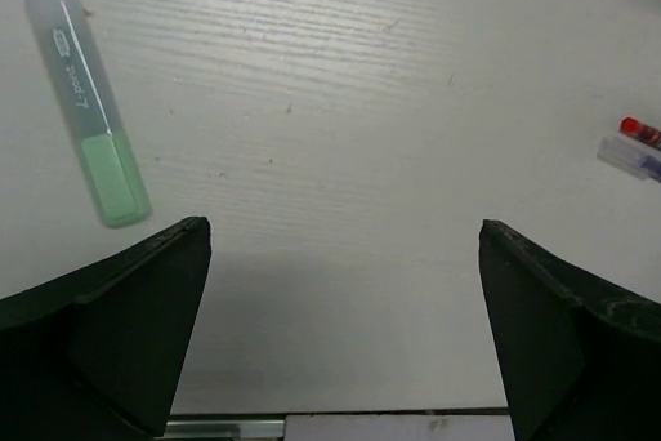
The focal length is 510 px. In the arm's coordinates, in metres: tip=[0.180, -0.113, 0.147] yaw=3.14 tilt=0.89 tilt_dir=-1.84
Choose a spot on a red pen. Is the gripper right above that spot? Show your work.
Red pen: at (632, 128)
Where the gripper would land: (276, 193)
Error right in the picture ≈ 0.231 m
Error up in the picture ≈ 0.039 m
Picture right, in the arm's axes = (cos(yaw), sin(yaw)) = (cos(3.14), sin(3.14)) = (-1.000, 0.002)
Picture up, in the arm's axes = (-sin(yaw), cos(yaw)) = (-0.002, -1.000)
Move = error right * picture right + error up * picture up = 0.231 * (-1.000, 0.002) + 0.039 * (-0.002, -1.000) = (-0.231, -0.039) m
New position = tip + move = (0.180, -0.113) + (-0.231, -0.039) = (-0.051, -0.152) m
Distance to move = sqrt((-0.231)^2 + (-0.039)^2) = 0.234 m
Lined up (within 0.02 m)? 0.234 >= 0.02, so no
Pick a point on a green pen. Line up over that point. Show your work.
Green pen: at (56, 13)
Where the gripper would land: (276, 193)
Error right in the picture ≈ -0.105 m
Error up in the picture ≈ 0.088 m
Picture right, in the arm's axes = (cos(yaw), sin(yaw)) = (cos(3.14), sin(3.14)) = (-1.000, 0.002)
Picture up, in the arm's axes = (-sin(yaw), cos(yaw)) = (-0.002, -1.000)
Move = error right * picture right + error up * picture up = -0.105 * (-1.000, 0.002) + 0.088 * (-0.002, -1.000) = (0.105, -0.088) m
New position = tip + move = (0.180, -0.113) + (0.105, -0.088) = (0.285, -0.201) m
Distance to move = sqrt(0.105^2 + (-0.088)^2) = 0.137 m
Lined up before moving (within 0.02 m)? 0.137 >= 0.02, so no
